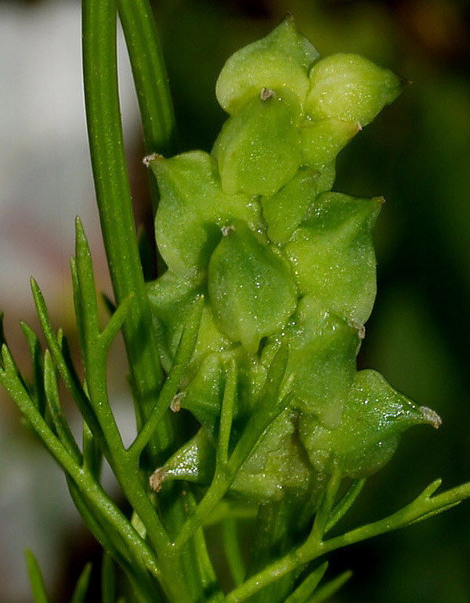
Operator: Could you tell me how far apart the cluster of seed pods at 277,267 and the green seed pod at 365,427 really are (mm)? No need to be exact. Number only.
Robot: 8
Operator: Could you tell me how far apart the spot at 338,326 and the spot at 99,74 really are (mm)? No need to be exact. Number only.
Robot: 13
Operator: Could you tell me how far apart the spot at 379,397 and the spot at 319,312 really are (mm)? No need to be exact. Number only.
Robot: 5
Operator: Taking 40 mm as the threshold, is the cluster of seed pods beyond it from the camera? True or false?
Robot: true
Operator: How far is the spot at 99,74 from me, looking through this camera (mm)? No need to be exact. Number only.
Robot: 52
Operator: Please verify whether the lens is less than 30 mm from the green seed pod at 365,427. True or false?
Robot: false
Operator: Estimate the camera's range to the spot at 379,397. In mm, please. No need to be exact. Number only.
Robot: 53
